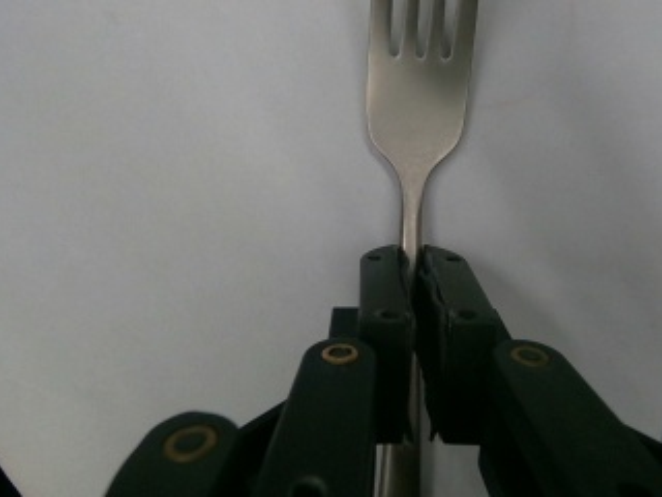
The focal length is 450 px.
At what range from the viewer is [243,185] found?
0.375 feet

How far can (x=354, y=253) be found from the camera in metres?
0.11

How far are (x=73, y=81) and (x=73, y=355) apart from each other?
0.07 meters

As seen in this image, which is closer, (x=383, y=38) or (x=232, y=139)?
(x=383, y=38)

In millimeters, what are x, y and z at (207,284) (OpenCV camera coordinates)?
(-31, 9, 117)

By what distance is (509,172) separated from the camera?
10.5 centimetres

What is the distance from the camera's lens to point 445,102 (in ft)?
0.28

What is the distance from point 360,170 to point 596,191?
0.06m

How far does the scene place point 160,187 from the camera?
4.62 inches

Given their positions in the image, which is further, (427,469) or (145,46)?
(145,46)

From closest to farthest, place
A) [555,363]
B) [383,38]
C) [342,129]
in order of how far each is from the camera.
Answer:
1. [555,363]
2. [383,38]
3. [342,129]

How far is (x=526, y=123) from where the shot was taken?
104 millimetres

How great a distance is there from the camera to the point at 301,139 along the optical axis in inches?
4.39

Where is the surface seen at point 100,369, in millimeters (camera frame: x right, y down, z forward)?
(-60, 32, 122)

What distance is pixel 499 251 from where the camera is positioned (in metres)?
0.11

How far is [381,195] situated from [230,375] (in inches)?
2.36

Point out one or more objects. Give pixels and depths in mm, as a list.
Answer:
- metal fork (420, 94): 87 mm

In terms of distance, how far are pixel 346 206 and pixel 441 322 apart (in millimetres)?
46
